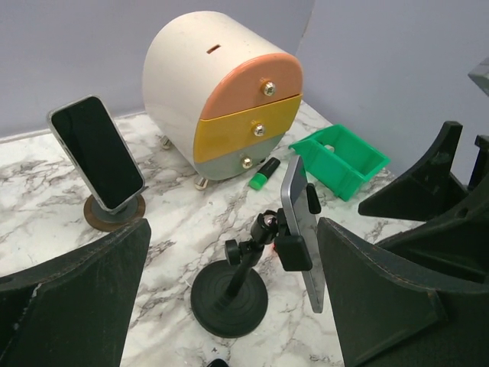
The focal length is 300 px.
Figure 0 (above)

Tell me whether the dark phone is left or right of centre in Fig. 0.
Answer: Left
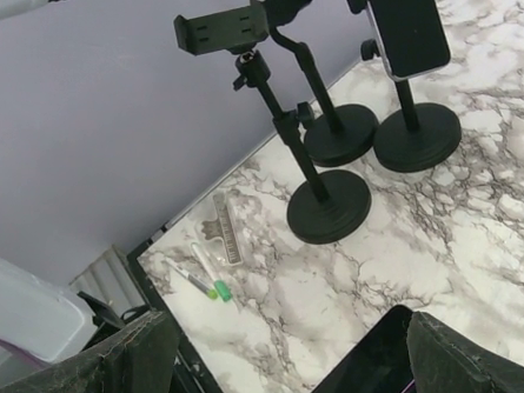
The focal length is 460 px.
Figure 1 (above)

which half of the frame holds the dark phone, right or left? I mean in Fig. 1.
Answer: Right
